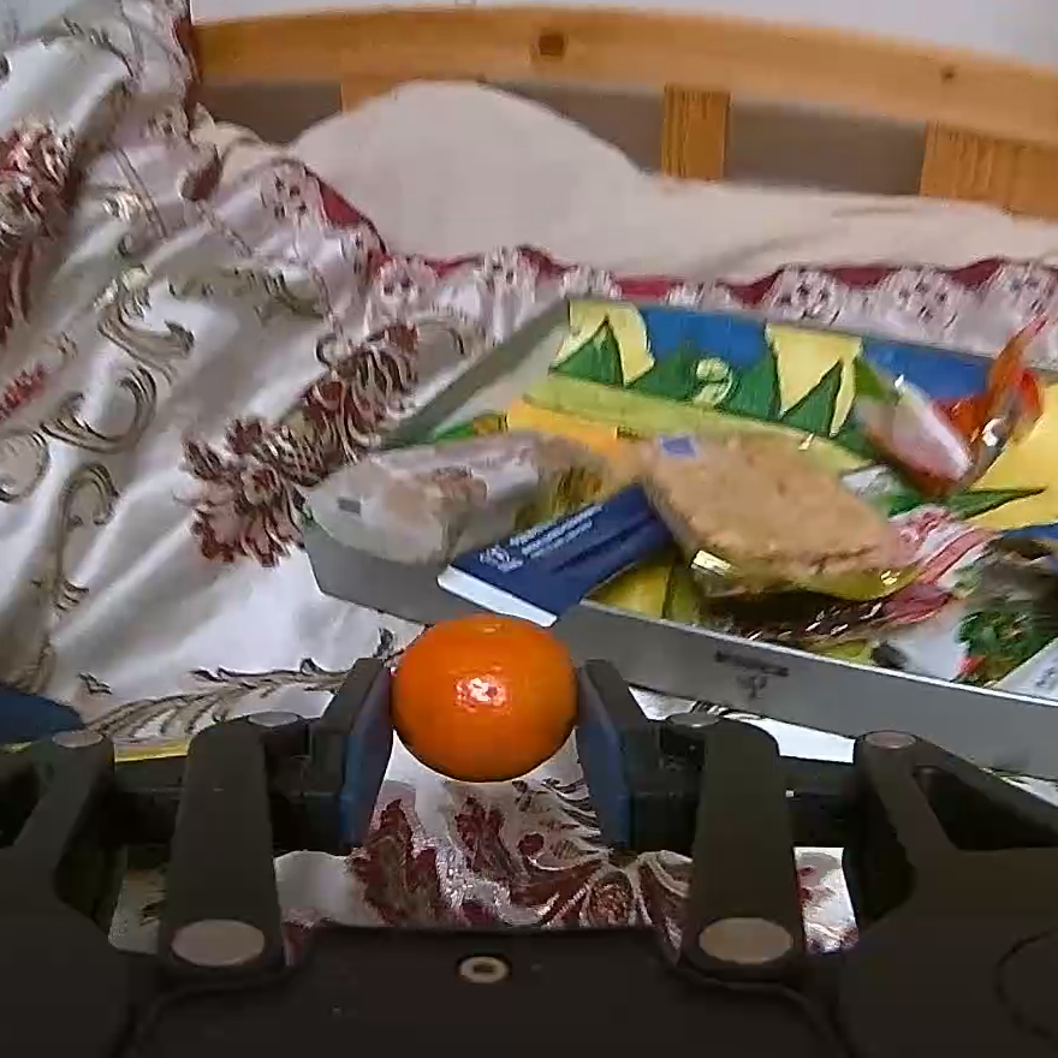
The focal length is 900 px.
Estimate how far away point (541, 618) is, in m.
0.275
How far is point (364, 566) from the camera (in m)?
0.337
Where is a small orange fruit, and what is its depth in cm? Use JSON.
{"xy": [483, 688], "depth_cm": 13.0}
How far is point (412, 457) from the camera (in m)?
0.320
